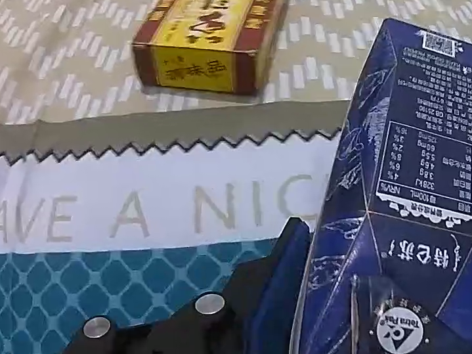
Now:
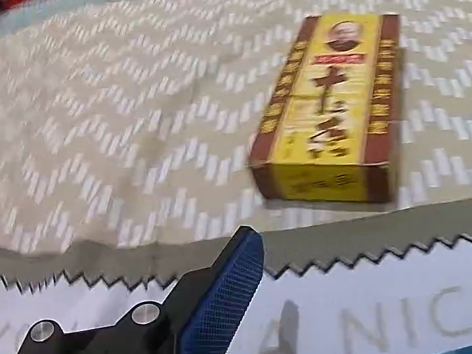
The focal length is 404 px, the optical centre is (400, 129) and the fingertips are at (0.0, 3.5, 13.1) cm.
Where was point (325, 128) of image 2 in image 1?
[206, 20]
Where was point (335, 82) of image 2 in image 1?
out of view
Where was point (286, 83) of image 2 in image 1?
out of view
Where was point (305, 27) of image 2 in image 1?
out of view
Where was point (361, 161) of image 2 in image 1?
[232, 48]
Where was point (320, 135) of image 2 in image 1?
[200, 25]
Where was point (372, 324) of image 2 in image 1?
[223, 203]
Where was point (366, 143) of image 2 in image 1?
[240, 34]
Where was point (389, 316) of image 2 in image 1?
[240, 196]
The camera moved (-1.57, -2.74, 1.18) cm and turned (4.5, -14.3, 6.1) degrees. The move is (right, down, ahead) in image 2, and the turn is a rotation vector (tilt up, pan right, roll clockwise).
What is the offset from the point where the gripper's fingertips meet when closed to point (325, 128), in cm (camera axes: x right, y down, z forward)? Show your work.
Same point in image 1: (206, 20)
Lens distortion: too large to triangulate
Depth ≈ 16.7 cm
Right of the camera = (x - centre x) * depth / focal length = (325 - 400) * 16.7 / 404 = -3.1 cm
Down from the camera = (y - centre y) * depth / focal length = (128 - 129) * 16.7 / 404 = 0.0 cm
From the fingertips = (right, down, depth) - fingertips = (-3.1, 0.0, 16.7) - (0.0, 3.5, 13.1) = (-3.1, -3.5, 3.6) cm
Would the fingertips close on that exact spot? no
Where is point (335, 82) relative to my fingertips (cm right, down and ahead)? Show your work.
Same point in image 1: out of view, so can't triangulate
Depth ≈ 18.9 cm
Right of the camera = (x - centre x) * depth / focal length = (335 - 400) * 18.9 / 404 = -3.0 cm
Down from the camera = (y - centre y) * depth / focal length = (82 - 129) * 18.9 / 404 = -2.2 cm
From the fingertips = (right, down, depth) - fingertips = (-3.0, -2.2, 18.9) - (0.0, 3.5, 13.1) = (-3.0, -5.7, 5.8) cm
Would the fingertips close on that exact spot? no
